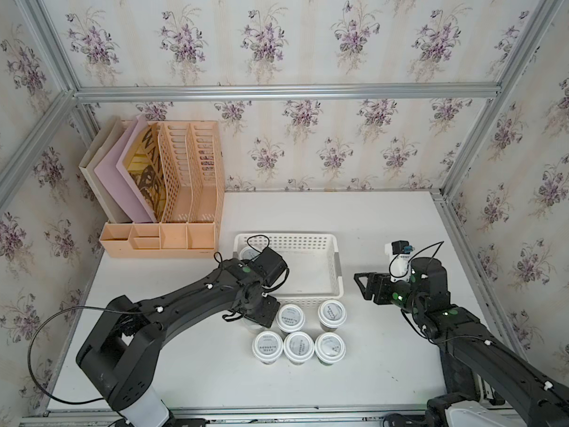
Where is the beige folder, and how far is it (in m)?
(111, 206), 0.963 m
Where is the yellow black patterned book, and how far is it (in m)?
(152, 189), 1.036 m
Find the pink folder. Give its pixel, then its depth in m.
(124, 191), 0.935 m
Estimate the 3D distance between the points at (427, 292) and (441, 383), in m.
0.322
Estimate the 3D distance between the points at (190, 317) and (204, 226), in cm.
52.9
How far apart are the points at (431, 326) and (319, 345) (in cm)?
27.1
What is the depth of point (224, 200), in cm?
121.4
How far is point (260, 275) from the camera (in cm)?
68.4
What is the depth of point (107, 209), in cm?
97.1
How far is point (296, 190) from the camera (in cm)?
127.2
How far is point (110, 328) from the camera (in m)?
0.461
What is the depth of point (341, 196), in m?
1.242
